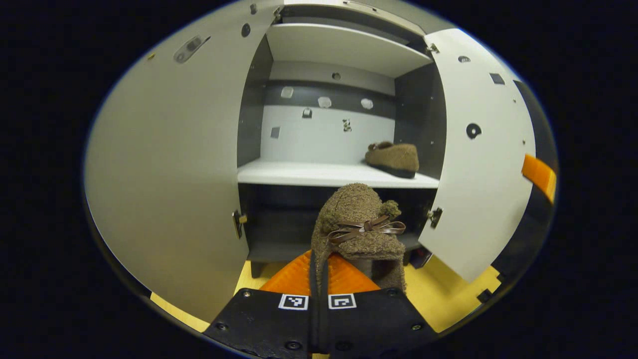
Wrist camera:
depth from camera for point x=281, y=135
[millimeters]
Approx. 501 mm.
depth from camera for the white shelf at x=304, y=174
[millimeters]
Approx. 298 mm.
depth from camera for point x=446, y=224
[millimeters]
Approx. 276 mm.
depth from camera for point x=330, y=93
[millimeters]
Approx. 466 mm.
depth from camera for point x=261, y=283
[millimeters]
Approx. 321 mm.
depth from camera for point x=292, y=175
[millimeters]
Approx. 279 mm.
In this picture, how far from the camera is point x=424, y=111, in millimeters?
Approx. 354 mm.
